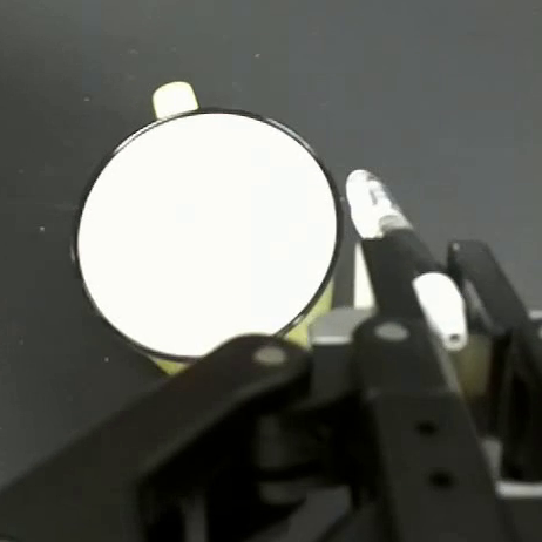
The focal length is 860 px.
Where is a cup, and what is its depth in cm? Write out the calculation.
Position in the image: (209, 216)
Endpoints: (135, 347), (293, 132)
Apparent span = sqrt((293 - 135)**2 + (347 - 132)**2) = 267 px
True span ~ 9.3 cm
Distance from the camera = focal length * true span / apparent span = 860 * 9.3 / 267 = 30.0 cm
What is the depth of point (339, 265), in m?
0.373
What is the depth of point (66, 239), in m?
0.395
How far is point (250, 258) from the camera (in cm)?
29.7
